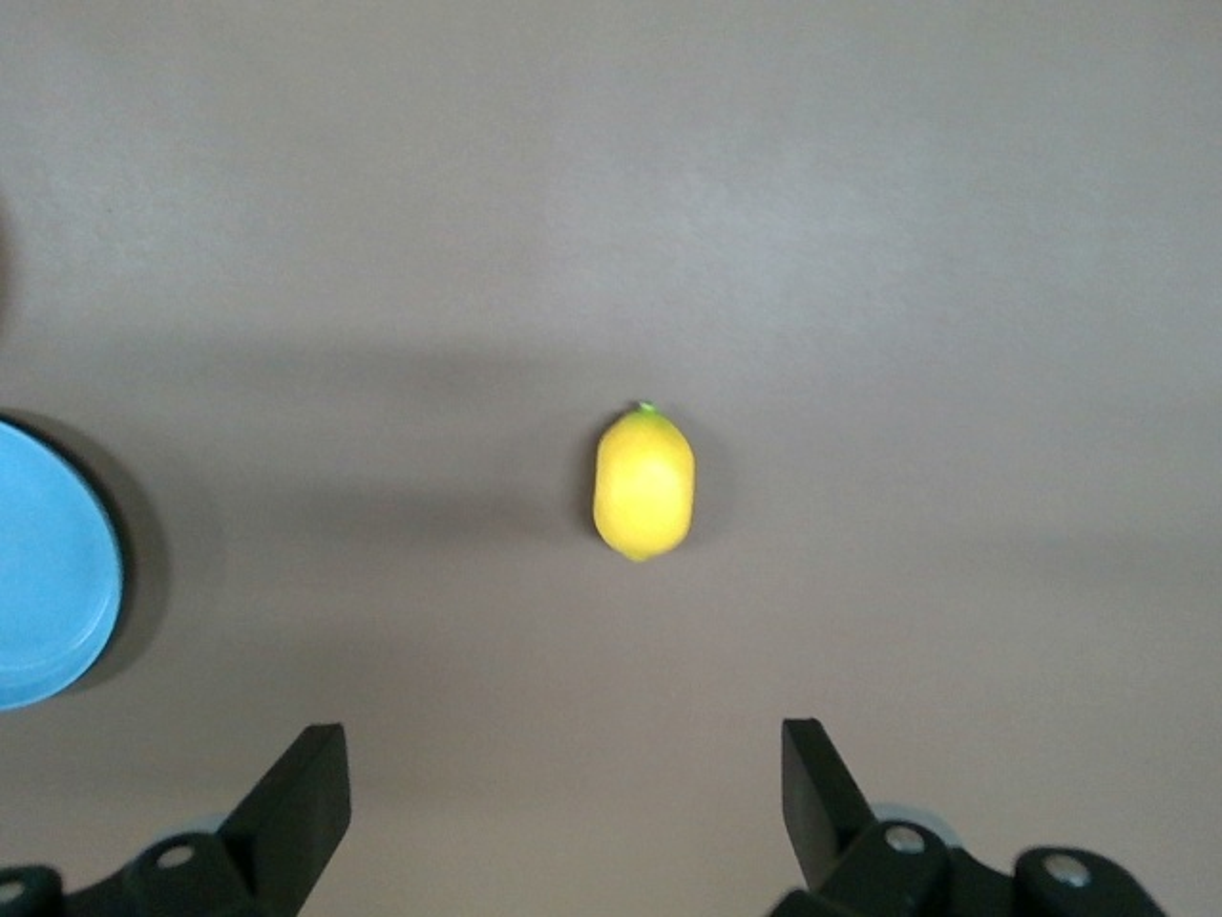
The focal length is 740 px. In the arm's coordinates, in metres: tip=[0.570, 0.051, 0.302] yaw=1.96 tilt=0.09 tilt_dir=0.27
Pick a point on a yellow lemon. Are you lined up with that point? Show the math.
Yellow lemon: pixel (646, 463)
Spot straight below the gripper: (596, 472)
Gap right in the image ~ 0.027 m
Gap up in the image ~ 0.007 m
Image right, in the arm's axes = (cos(yaw), sin(yaw)) = (cos(1.96), sin(1.96)) = (-0.379, 0.925)
Image up, in the arm's axes = (-sin(yaw), cos(yaw)) = (-0.925, -0.379)
Move = gap right * image right + gap up * image up = 0.027 * (-0.379, 0.925) + 0.007 * (-0.925, -0.379) = (-0.017, 0.022) m
New position = tip + move = (0.570, 0.051) + (-0.017, 0.022) = (0.553, 0.073) m
Distance to move = sqrt((-0.017)**2 + 0.022**2) = 0.028 m
Lined up (within 0.02 m)? 0.028 >= 0.02, so no
